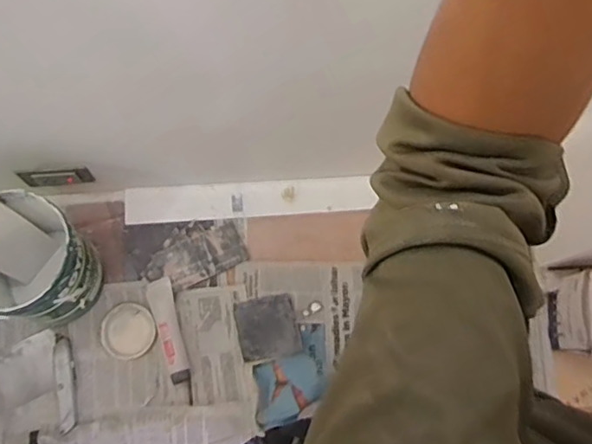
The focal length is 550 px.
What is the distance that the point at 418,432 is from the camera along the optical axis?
200 mm

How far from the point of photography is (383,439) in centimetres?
20.5

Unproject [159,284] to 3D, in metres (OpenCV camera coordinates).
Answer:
(-0.235, 0.107, 0.927)

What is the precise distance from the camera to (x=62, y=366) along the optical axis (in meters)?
0.870

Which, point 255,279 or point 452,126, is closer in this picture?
point 452,126

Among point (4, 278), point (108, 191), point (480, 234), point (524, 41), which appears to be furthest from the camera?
point (108, 191)

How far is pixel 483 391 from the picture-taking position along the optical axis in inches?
8.12

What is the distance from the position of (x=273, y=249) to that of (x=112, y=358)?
0.331 meters

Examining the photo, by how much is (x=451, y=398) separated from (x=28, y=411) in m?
0.857

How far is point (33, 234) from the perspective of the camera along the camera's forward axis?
84.0cm

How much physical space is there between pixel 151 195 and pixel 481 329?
0.832m

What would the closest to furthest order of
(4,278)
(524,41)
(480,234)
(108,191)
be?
(524,41)
(480,234)
(4,278)
(108,191)

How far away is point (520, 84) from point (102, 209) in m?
0.860

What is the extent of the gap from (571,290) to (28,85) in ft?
2.961

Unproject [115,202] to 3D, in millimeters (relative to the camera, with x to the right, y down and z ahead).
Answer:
(-325, -36, 965)

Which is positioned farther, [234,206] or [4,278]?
[234,206]

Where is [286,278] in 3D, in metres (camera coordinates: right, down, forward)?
(-0.019, 0.099, 0.966)

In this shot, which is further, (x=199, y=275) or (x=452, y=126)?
(x=199, y=275)

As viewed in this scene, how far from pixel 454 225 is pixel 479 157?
1.34 inches

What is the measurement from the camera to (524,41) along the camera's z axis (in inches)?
8.00

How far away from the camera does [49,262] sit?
889 millimetres

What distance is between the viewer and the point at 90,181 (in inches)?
36.64

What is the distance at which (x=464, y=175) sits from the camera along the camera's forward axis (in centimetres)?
24.5
